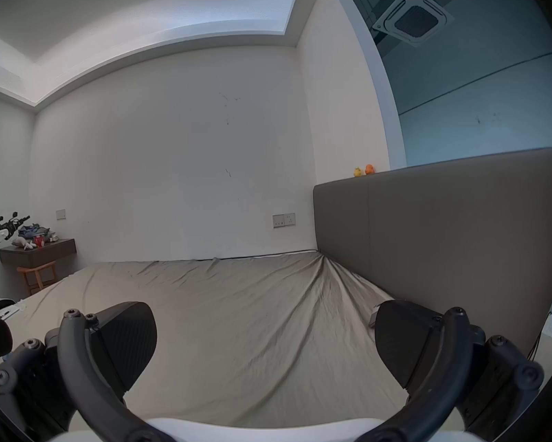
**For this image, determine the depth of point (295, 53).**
Around 135.5 centimetres

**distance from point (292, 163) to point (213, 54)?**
Around 124.4 centimetres

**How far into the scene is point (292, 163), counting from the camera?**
Around 146.9 centimetres

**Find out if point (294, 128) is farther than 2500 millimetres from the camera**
Nope

